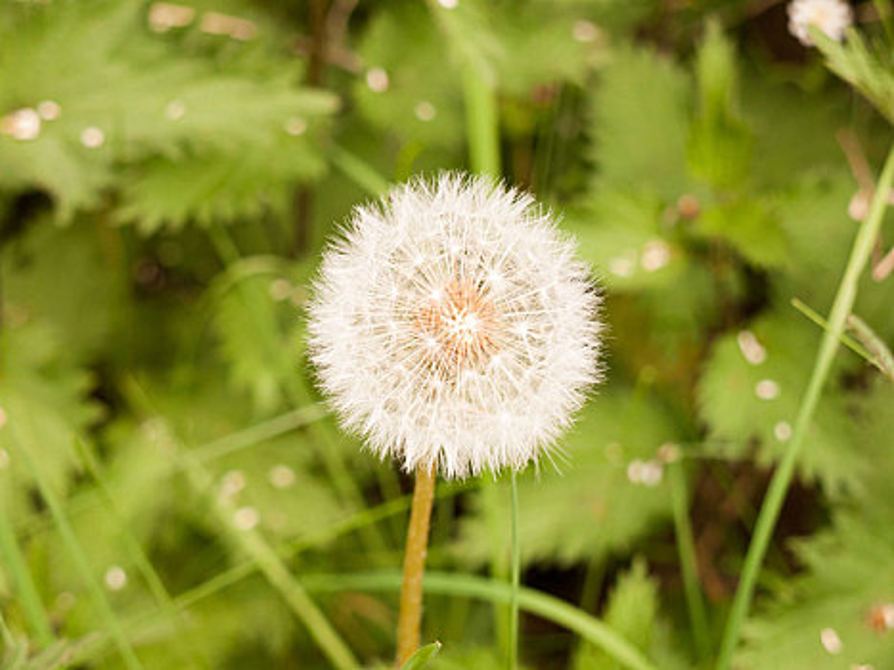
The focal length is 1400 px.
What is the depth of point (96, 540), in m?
0.277
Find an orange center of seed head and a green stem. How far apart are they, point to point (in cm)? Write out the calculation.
Orange center of seed head: at (458, 328), depth ≈ 19.1 cm
Green stem: at (688, 559), depth ≈ 27.5 cm
Difference in the image plane ≈ 6.4 cm
Depth difference = 27.5 - 19.1 = 8.4 cm
Straight-line distance = sqrt(difference in the image plane^2 + depth difference^2) = sqrt(6.4^2 + 8.4^2) = 10.6 cm
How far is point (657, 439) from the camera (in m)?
0.289
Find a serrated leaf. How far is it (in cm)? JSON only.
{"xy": [774, 401], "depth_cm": 26.8}
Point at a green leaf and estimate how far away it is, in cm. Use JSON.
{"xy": [590, 487], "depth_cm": 28.2}
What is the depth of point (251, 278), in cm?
29.4
